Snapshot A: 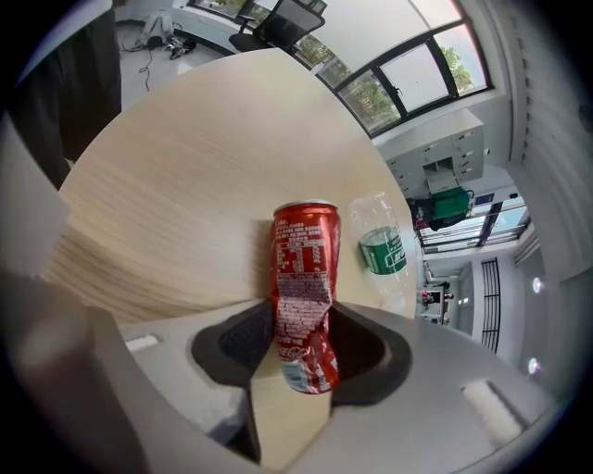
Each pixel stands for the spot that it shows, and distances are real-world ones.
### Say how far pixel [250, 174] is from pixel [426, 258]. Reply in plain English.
22.6 feet or so.

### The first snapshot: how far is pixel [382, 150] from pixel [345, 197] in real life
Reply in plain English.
~7.1 feet

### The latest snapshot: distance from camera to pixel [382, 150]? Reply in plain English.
Pixel [382, 150] sits about 5.6 feet away.

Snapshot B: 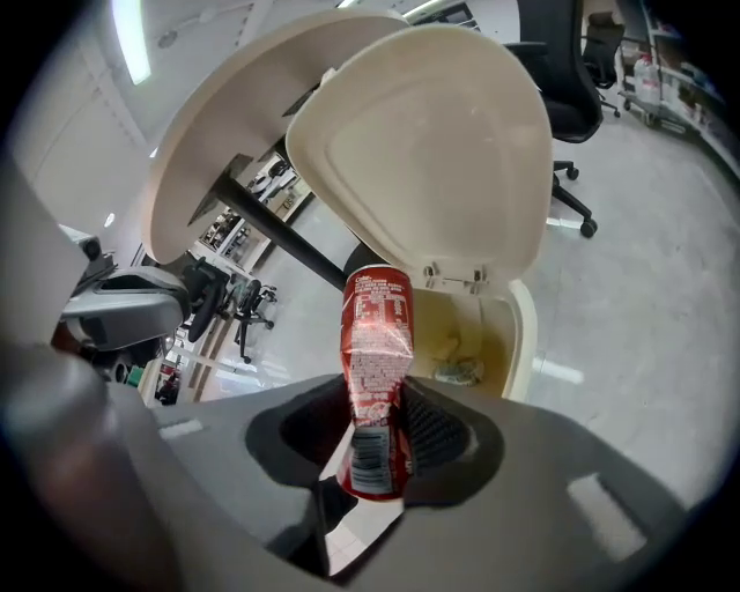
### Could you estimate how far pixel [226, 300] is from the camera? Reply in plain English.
The depth is 4.0 feet.

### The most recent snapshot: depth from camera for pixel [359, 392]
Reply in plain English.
About 0.3 feet.

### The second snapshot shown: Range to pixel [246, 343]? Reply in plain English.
Pixel [246, 343] sits about 4.7 feet away.

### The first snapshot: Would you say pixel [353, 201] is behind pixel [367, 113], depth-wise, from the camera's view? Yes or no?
No

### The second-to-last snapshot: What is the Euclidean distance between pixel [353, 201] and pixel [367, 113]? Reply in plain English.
The distance is about 8.4 feet.

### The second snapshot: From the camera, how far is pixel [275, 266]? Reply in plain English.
Close to 6.0 feet.

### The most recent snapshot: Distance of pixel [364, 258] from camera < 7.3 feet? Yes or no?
Yes

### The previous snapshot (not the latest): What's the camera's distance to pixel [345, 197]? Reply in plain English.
Around 0.7 feet.

